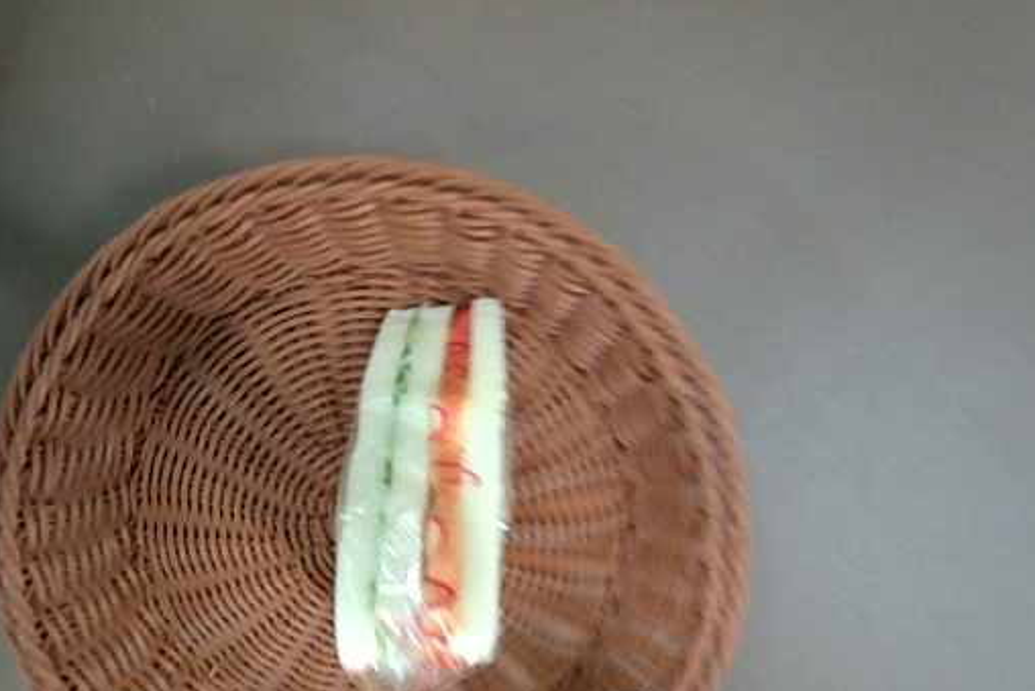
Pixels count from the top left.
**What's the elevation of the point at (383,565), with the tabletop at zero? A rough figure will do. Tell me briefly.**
It's 0.12 m up.

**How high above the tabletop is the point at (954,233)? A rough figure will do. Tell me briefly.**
It's 0.00 m up.

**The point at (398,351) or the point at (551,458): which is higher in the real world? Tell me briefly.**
It's the point at (398,351).

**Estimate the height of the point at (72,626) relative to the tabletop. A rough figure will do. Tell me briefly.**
Its height is 0.04 m.

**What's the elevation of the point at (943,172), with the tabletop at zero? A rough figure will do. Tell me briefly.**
Its height is 0.00 m.

